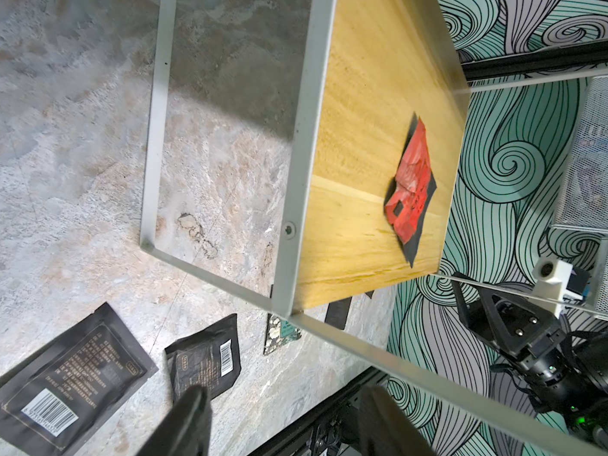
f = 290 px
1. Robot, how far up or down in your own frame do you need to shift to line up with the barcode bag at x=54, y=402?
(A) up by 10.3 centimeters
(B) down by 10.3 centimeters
(B)
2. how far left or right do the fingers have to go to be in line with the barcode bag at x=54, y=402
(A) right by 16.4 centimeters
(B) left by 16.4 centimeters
(B)
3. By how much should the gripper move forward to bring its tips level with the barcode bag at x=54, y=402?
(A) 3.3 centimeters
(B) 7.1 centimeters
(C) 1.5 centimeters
(B)
